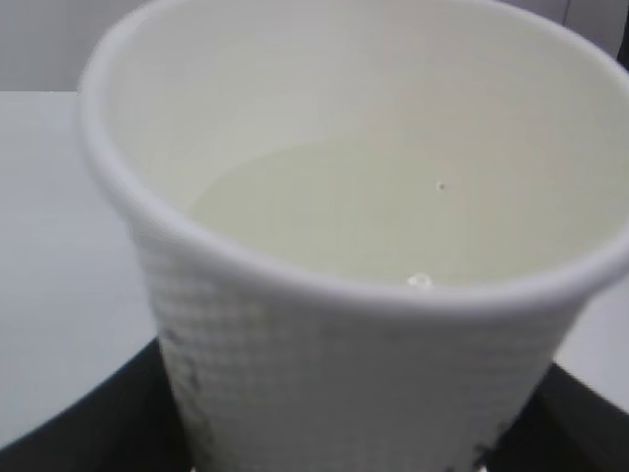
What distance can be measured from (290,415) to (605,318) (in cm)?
31.8

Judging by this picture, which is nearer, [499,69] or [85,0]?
[499,69]

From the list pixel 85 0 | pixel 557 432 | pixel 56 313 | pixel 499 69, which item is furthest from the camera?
pixel 85 0

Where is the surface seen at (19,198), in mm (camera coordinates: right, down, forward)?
(-230, -29, 442)

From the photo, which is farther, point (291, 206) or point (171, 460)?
point (291, 206)

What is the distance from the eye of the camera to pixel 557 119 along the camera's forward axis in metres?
0.10

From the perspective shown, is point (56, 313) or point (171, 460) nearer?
point (171, 460)

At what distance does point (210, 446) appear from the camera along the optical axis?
0.09 meters

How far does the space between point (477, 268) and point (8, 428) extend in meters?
0.26

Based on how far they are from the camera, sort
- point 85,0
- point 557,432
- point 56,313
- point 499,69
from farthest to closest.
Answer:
point 85,0, point 56,313, point 499,69, point 557,432

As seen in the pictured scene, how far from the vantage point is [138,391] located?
0.292ft

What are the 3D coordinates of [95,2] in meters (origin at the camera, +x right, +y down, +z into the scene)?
(-0.257, -0.274, 0.651)

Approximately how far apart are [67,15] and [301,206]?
64.3 cm

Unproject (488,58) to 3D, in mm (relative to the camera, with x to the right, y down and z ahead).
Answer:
(34, -35, 107)

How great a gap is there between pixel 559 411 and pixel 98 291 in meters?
0.32

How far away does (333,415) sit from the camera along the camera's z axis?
6.8 centimetres

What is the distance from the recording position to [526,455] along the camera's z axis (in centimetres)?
9.0

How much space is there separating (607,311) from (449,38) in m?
0.29

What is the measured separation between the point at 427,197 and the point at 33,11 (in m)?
0.66

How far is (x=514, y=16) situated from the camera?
0.10 m

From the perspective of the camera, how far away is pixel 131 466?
0.267 feet

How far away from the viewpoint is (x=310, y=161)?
12.7cm

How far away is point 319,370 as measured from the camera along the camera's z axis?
6.3 cm
